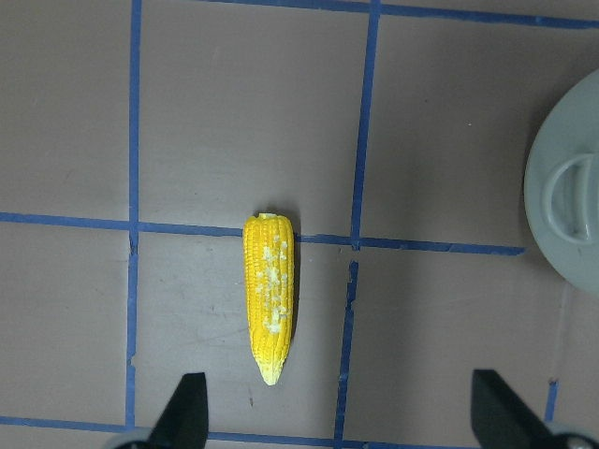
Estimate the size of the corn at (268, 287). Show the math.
Physical size ≈ 17.9 cm
Edge pixels: (268, 213), (268, 383)
Size in the image = 383 − 213 = 170 px
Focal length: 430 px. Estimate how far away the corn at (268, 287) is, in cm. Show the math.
Depth = focal length × physical size / size in the image = 430 × 17.9 / 170 = 45.3 cm
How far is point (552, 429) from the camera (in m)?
0.498
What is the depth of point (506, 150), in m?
0.452
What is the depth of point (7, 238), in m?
0.466
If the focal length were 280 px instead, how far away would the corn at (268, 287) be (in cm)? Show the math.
Depth = focal length × physical size / size in the image = 280 × 17.9 / 170 = 29.5 cm
